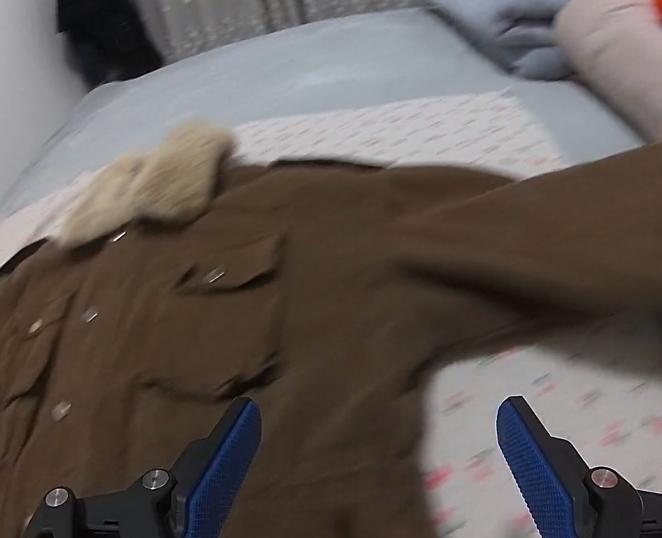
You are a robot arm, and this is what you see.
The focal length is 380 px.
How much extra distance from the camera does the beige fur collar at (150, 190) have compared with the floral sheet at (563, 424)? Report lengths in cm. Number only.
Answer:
19.3
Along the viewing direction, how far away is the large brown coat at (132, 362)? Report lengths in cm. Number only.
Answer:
27.6
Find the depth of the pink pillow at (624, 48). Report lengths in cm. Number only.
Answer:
34.1
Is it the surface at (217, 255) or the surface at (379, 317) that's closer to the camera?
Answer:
surface at (379, 317)
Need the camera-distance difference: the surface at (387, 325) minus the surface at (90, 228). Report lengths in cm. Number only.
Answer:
-16.8
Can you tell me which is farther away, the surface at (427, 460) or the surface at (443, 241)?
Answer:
surface at (443, 241)
